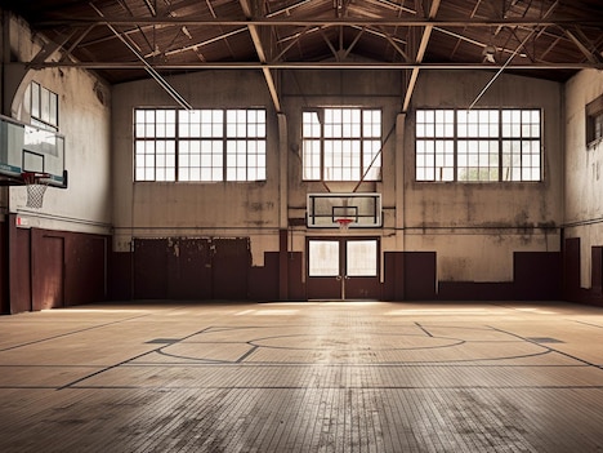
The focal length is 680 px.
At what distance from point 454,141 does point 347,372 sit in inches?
735

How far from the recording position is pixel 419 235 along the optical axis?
2589 cm

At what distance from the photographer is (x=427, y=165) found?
2598cm

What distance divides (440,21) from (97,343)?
34.9ft

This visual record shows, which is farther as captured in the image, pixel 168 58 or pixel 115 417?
pixel 168 58

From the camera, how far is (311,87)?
2637 cm

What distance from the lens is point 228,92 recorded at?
87.0ft

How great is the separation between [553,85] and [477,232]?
20.9 ft

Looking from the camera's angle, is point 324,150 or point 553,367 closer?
point 553,367

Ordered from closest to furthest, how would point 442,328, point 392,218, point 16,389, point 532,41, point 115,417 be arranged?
point 115,417, point 16,389, point 442,328, point 532,41, point 392,218

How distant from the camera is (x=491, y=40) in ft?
67.3

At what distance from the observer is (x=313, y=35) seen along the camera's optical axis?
2478 centimetres

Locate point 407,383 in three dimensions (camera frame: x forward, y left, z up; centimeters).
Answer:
(791, -125, -184)

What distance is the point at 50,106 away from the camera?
71.9ft

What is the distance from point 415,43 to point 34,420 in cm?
1702

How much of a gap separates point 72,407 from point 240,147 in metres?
20.2

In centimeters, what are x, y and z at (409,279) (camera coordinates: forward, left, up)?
(2591, -413, -203)

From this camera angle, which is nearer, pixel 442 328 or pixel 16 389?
pixel 16 389

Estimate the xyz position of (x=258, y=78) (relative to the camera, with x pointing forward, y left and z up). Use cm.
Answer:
(2635, 165, 571)

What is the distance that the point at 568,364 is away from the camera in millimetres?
9235

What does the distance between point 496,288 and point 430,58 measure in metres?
9.20

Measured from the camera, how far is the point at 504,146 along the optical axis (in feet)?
84.7

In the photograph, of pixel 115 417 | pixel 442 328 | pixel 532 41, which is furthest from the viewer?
pixel 532 41
